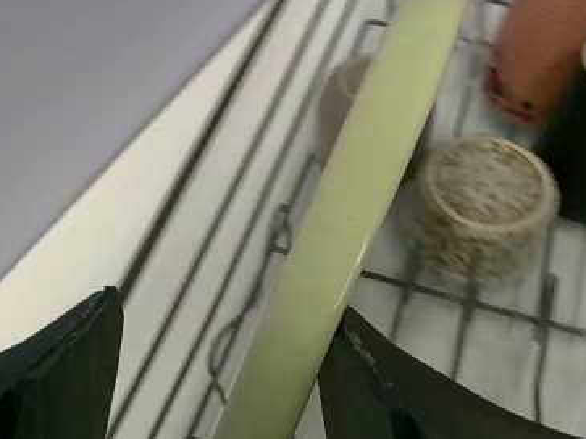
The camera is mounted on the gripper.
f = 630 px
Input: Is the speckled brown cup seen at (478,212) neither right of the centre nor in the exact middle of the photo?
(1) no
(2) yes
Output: 1
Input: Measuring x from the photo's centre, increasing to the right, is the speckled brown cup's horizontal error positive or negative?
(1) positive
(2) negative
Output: 1
